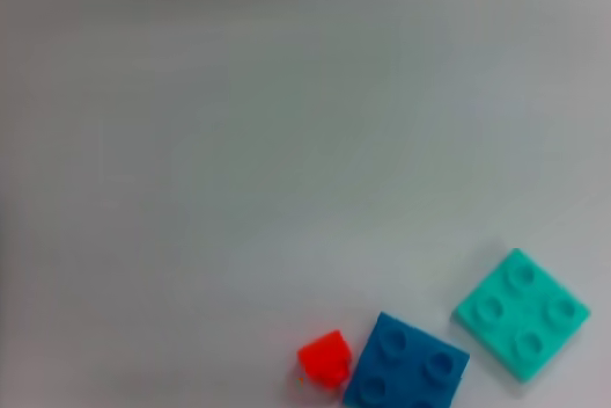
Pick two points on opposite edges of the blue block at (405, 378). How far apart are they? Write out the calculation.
Actual size ≈ 3.1 cm
Edge pixels: (360, 357), (451, 400)
Size in the image = √((451 - 360)² + (400 - 357)²) = 101 px
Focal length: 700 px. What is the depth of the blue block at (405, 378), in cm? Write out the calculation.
Distance from the camera = focal length · actual size / size in the image = 700 · 3.1 / 101 = 21.5 cm
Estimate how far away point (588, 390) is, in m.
0.23
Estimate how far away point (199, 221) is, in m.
0.26
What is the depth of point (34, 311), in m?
0.25
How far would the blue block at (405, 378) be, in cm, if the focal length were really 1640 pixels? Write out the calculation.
Distance from the camera = focal length · actual size / size in the image = 1640 · 3.1 / 101 = 50.3 cm
